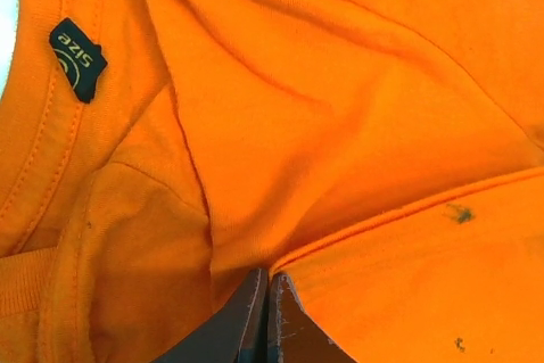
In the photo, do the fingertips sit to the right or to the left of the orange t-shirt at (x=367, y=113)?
Left.
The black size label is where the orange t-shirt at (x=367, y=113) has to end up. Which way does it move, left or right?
Left.
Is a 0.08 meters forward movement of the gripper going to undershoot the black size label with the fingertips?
Nope.
